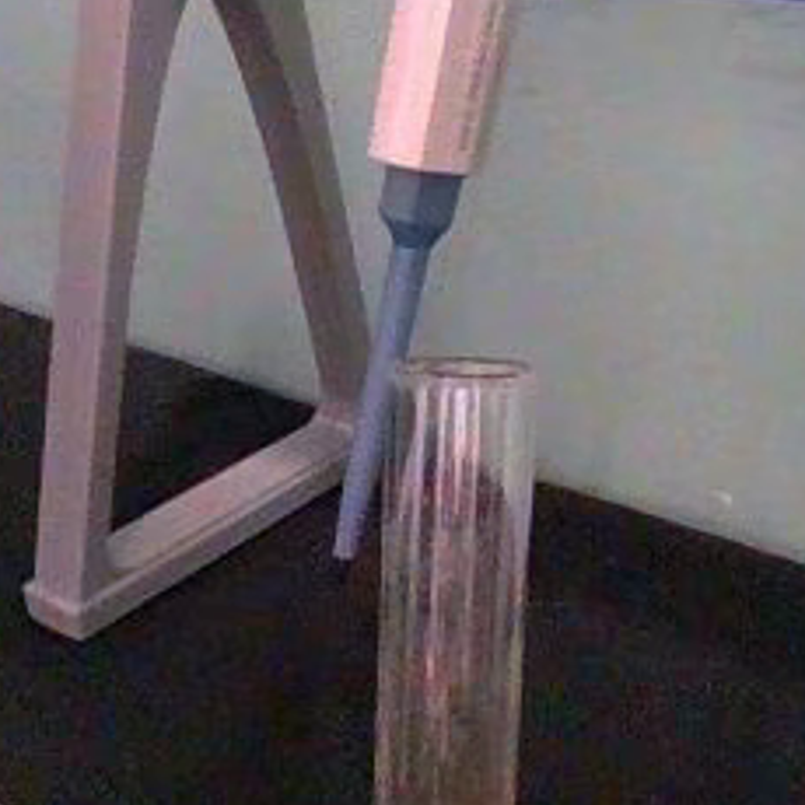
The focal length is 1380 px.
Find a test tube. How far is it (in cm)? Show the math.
Pixel: (460, 456)
Opposite edges: (375, 763), (514, 770)
Size in the image = √((514 - 375)² + (770 - 763)²) = 139 px
True size ≈ 1.7 cm
Depth = focal length × true size / size in the image = 1380 × 1.7 / 139 = 16.9 cm
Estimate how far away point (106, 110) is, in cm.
38.8
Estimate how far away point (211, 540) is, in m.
0.471
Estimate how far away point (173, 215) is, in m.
0.599
